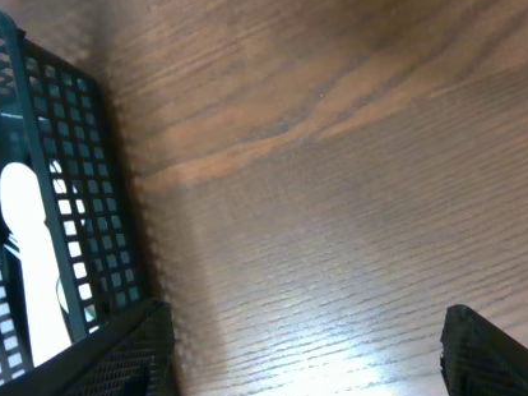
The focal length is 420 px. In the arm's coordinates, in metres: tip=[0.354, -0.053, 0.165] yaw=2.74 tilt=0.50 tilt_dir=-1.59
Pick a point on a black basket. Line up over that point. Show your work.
Black basket: pixel (0, 106)
Where the gripper would land: (360, 244)
Error right in the picture ≈ -0.270 m
Error up in the picture ≈ 0.098 m
Picture right, in the arm's axes = (cos(yaw), sin(yaw)) = (cos(2.74), sin(2.74)) = (-0.920, 0.391)
Picture up, in the arm's axes = (-sin(yaw), cos(yaw)) = (-0.391, -0.920)
Move = error right × picture right + error up × picture up = -0.270 × (-0.920, 0.391) + 0.098 × (-0.391, -0.920) = (0.210, -0.196) m
Goal = tip + move = (0.354, -0.053) + (0.210, -0.196) = (0.564, -0.249) m
Length of the move = √(0.210² + (-0.196)²) = 0.287 m
Already lined up (within 0.02 m)? 0.287 ≥ 0.02, so no
